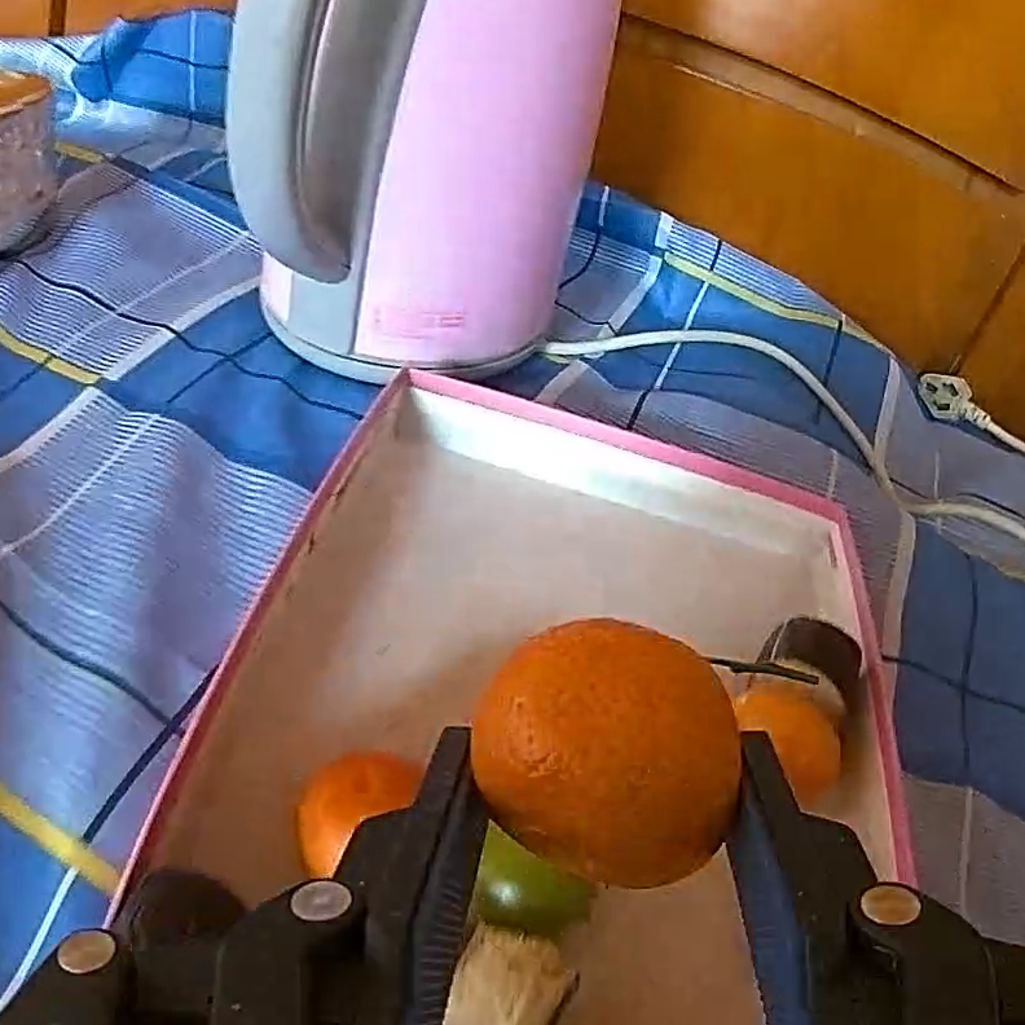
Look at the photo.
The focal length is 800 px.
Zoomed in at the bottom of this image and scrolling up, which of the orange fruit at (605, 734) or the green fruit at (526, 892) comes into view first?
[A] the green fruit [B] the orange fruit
A
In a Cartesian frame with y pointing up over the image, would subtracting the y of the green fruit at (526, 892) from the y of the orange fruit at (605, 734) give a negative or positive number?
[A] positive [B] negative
A
